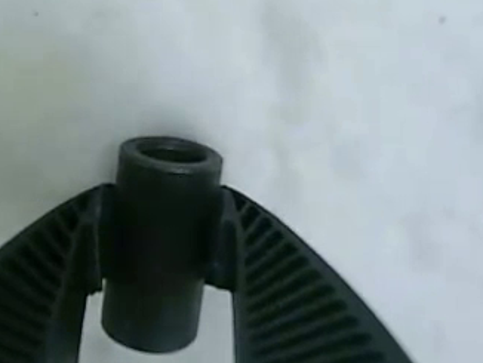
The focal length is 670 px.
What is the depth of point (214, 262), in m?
0.12
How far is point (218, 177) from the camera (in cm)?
11.9
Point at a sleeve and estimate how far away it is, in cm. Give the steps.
Position in the image: (159, 270)
Edges: (168, 137), (168, 351)
Span in the image = 351 − 137 = 214 px
Real span ≈ 4.0 cm
Depth = focal length × real span ÷ span in the image = 670 × 4.0 ÷ 214 = 12.5 cm
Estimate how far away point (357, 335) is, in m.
0.09
